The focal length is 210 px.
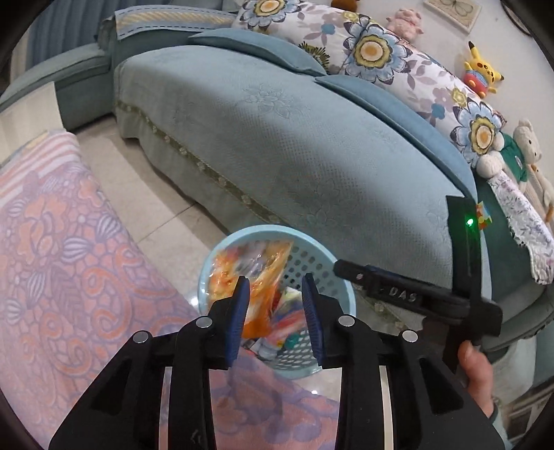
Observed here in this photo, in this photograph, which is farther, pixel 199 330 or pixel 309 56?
pixel 309 56

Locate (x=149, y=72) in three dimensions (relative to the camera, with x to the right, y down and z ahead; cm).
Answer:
(-39.4, -48.5, 43.3)

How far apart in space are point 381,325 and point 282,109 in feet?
1.828

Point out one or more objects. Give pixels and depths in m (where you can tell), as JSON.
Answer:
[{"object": "light blue perforated trash basket", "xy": [325, 256], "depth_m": 0.406}, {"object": "orange snack bag", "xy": [256, 273]}, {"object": "pink patterned cloth", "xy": [69, 260]}, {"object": "teal sofa", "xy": [277, 138], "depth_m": 0.365}]

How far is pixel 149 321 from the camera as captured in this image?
0.380ft

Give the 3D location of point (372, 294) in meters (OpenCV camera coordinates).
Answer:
(0.072, 0.049, 0.146)

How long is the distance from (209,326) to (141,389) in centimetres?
3.8

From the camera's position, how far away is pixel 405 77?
0.543 metres

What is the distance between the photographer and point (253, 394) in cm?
11.0

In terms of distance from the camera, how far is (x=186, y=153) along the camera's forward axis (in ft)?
1.734

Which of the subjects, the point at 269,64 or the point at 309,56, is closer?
the point at 269,64

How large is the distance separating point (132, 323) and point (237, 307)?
8.7 centimetres

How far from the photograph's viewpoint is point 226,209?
1.854 feet

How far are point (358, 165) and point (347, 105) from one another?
0.284 meters

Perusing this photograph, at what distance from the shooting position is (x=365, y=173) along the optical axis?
337 mm

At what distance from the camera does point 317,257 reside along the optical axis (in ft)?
1.371

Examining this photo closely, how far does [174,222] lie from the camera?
0.623m

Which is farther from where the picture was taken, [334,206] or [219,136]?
[219,136]
